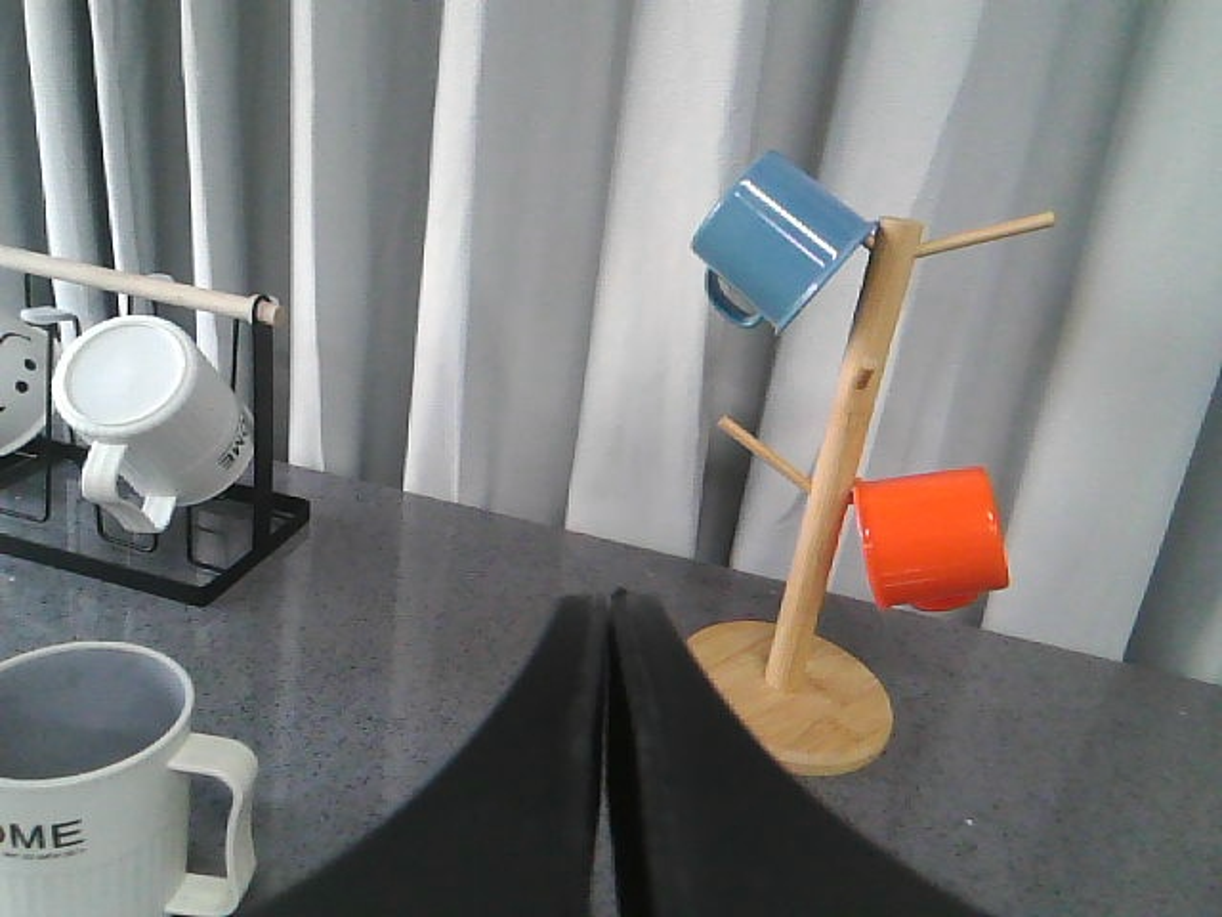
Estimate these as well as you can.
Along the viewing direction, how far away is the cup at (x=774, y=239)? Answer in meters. 0.473
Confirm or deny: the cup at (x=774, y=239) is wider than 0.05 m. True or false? true
